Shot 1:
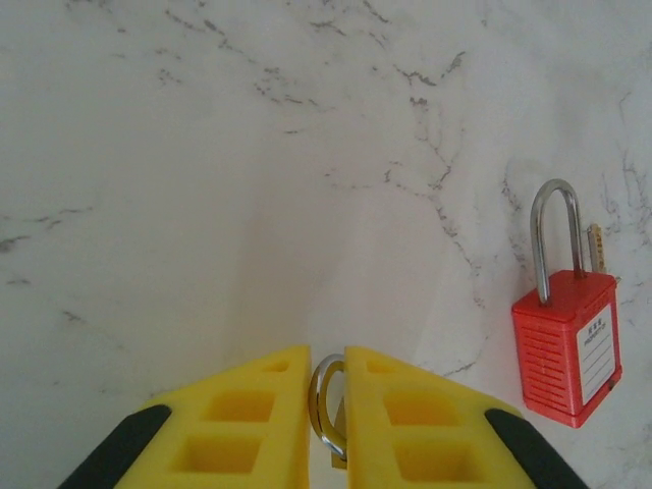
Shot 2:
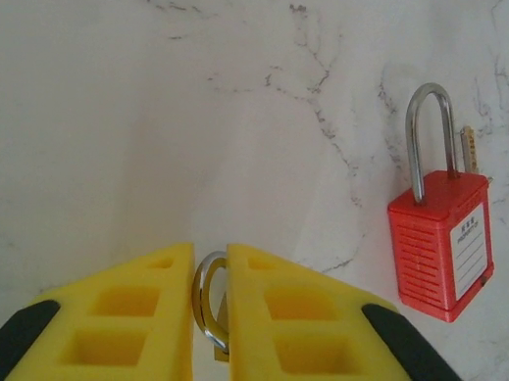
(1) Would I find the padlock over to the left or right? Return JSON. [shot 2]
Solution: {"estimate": "right"}
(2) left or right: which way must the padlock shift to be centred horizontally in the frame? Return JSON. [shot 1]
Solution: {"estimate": "left"}
